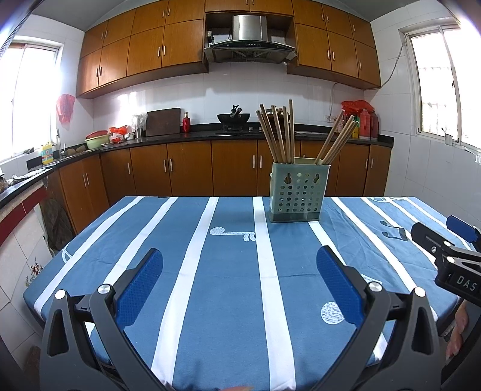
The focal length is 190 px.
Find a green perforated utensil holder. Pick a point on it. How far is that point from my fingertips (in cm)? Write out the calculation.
Where the fingertips would meet: pixel (239, 243), depth ~ 13.1 cm
Green perforated utensil holder: pixel (298, 185), depth ~ 39.2 cm
Ahead = object depth - fingertip depth = 39.2 - 13.1 = 26.1 cm
Right of the fingertips ~ 12.7 cm
Down from the fingertips ~ -5.6 cm
Total distance = sqrt(ahead**2 + right**2 + down**2) = sqrt(26.1**2 + 12.7**2 + (-5.6)**2) = 29.6 cm
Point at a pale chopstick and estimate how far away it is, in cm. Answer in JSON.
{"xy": [323, 151], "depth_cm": 38.1}
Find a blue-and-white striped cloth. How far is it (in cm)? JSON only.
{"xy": [239, 307], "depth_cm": 21.4}
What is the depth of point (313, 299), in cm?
21.8
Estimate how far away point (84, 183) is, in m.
1.173
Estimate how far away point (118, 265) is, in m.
0.268
